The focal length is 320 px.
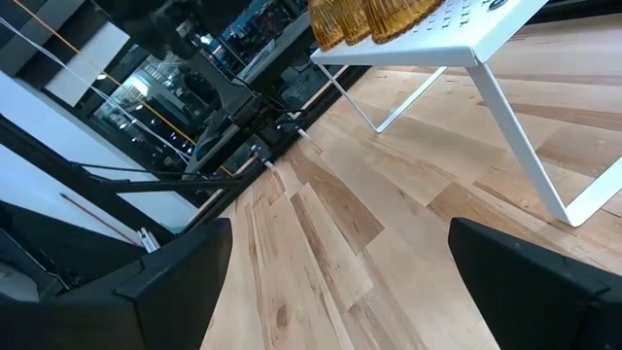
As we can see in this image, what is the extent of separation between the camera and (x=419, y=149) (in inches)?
15.47

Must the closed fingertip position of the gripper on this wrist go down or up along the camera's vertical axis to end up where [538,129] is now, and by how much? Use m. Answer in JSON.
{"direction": "up", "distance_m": 0.060}

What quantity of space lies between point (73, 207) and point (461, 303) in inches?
154.00

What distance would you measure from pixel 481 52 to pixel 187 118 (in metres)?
3.601

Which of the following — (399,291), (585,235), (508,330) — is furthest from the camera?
(399,291)

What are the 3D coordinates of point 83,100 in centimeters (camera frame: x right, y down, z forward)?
(-231.0, -74.6, 310.7)

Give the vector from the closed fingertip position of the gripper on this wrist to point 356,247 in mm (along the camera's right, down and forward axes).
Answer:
(34, 61, 241)

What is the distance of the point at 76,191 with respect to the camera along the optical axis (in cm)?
67.2

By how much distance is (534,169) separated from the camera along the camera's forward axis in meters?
0.190

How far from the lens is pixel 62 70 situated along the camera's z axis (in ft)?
9.792

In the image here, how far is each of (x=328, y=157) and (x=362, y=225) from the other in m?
0.216

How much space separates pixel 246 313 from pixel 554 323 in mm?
402

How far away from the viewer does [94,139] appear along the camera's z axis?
3089 millimetres

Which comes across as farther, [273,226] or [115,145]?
[115,145]

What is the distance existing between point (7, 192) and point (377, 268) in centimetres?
394.8

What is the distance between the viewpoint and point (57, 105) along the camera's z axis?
3054mm

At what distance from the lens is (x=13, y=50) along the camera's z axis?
111.33 inches

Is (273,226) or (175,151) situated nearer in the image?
(273,226)

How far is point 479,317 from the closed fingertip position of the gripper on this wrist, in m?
0.165

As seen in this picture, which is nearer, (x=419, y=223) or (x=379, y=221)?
(x=419, y=223)

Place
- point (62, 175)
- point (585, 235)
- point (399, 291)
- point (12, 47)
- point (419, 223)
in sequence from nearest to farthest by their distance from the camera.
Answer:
point (585, 235), point (399, 291), point (419, 223), point (62, 175), point (12, 47)

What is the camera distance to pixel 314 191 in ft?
1.692

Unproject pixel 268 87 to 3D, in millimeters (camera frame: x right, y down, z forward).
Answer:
(-157, -294, 1059)

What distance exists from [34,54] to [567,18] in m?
3.941

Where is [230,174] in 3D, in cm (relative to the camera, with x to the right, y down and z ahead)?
(-23.8, -0.4, 88.8)

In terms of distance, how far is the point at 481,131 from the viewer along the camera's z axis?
1.105ft

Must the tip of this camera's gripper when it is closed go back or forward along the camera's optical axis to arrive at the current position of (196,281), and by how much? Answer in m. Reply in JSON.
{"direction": "back", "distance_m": 0.029}
